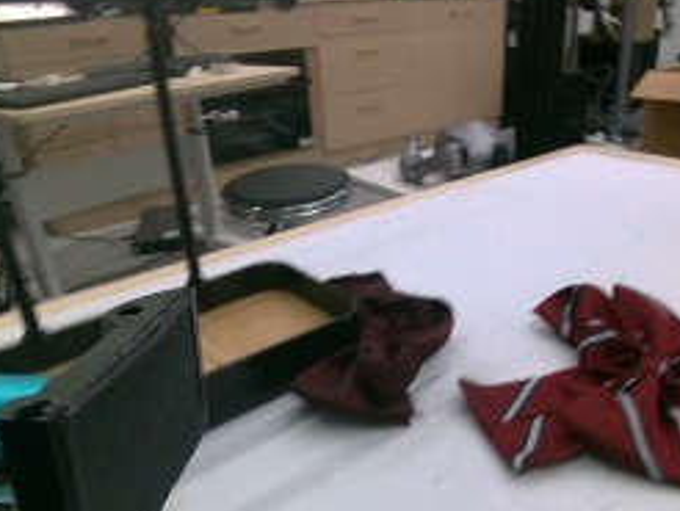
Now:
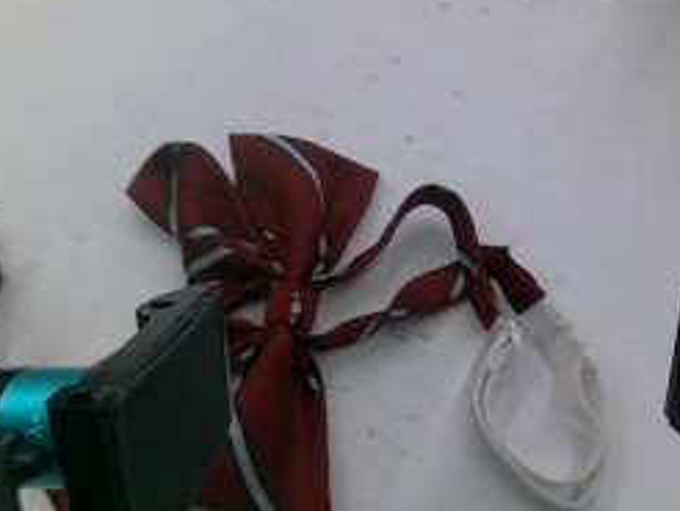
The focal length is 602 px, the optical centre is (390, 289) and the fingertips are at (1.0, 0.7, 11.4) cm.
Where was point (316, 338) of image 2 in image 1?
[672, 386]
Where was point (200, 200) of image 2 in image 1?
[593, 309]
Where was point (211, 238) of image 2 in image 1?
[600, 326]
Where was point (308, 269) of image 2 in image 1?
[667, 354]
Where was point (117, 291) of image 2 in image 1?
[520, 356]
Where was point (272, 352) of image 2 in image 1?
[647, 385]
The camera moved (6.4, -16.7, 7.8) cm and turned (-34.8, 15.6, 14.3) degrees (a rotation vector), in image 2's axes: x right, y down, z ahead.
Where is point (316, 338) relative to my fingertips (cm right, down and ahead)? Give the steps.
Same point in image 1: (672, 386)
Lens distortion: small
Without the rotation = (672, 386) rotated by (34.8, -15.6, -14.3) degrees = (477, -49)
Disparity in y = -49 - 338 = -387 px
Pixels from centre = -49 - 289 = -338 px
Depth = (focal length * move down - pixels from centre * move ahead) / disparity = (602 * (-16.7) - (-338) * 7.8) / (-387) = (-10053.4 - (-2636.4)) / (-387) = -7417 / (-387) = 19.2 cm
Right of the camera = (x - centre x) * depth / focal length = (316 - 390) * 19.2 / 602 = -2.4 cm
Down from the camera = (y - centre y) * depth / focal length = (338 - 289) * 19.2 / 602 = 1.6 cm
From the fingertips = (right, down, depth) - fingertips = (-2.4, 1.6, 19.2) - (1.0, 0.7, 11.4) = (-3.4, 0.9, 7.8) cm
Between the fingers? no
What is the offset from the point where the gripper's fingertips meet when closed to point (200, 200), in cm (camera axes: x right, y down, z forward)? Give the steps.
Same point in image 1: (593, 309)
Lens distortion: small
Without the rotation = (593, 309) rotated by (34.8, -15.6, -14.3) degrees = (388, -129)
Disparity in y = -129 - 200 = -329 px
Pixels from centre = -129 - 289 = -418 px
Depth = (focal length * move down - pixels from centre * move ahead) / disparity = (602 * (-16.7) - (-418) * 7.8) / (-329) = (-10053.4 - (-3260.4)) / (-329) = -6793 / (-329) = 20.6 cm
Right of the camera = (x - centre x) * depth / focal length = (200 - 390) * 20.6 / 602 = -6.5 cm
Down from the camera = (y - centre y) * depth / focal length = (200 - 289) * 20.6 / 602 = -3.0 cm
From the fingertips = (right, down, depth) - fingertips = (-6.5, -3.0, 20.6) - (1.0, 0.7, 11.4) = (-7.5, -3.7, 9.2) cm
Between the fingers? no
